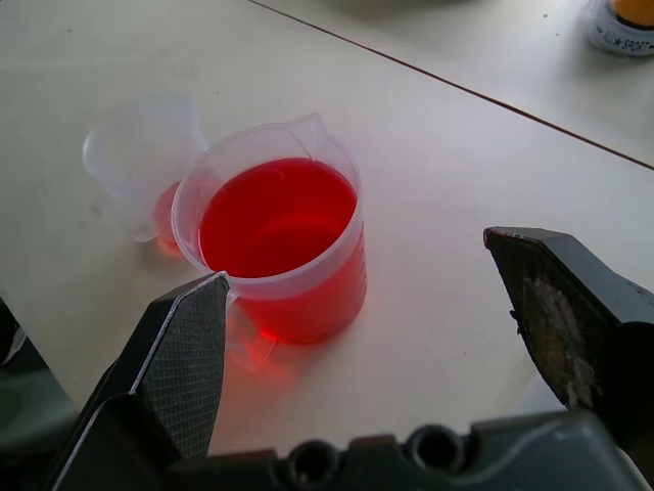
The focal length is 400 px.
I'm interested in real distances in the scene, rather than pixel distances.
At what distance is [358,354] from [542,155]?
18.9 cm

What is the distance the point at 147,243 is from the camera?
0.276 m

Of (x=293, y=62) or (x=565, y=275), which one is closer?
(x=565, y=275)

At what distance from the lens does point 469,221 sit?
25.6 cm

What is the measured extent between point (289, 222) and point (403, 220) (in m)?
0.084

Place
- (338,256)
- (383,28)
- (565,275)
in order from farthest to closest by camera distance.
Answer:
1. (383,28)
2. (338,256)
3. (565,275)

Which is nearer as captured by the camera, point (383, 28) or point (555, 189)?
point (555, 189)

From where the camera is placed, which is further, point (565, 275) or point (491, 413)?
point (491, 413)

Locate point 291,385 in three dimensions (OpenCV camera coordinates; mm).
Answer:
(-16, 75, 215)

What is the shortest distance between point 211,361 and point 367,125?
25.7 cm

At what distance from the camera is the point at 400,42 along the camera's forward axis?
0.352m

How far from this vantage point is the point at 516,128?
0.293 metres

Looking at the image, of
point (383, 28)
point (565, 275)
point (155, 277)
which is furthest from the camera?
point (383, 28)

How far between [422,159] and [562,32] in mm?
185

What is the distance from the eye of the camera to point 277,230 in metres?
0.212

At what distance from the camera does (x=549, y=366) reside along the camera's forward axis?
0.260ft

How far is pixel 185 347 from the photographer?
0.250 ft

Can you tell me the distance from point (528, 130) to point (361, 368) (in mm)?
212

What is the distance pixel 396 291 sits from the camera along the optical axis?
0.775ft

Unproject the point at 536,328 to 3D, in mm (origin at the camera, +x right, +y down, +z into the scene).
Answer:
(44, 17, 82)

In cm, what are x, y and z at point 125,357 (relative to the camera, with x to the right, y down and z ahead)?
(-3.3, 1.9, 6.6)

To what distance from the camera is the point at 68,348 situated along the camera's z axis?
0.800 feet
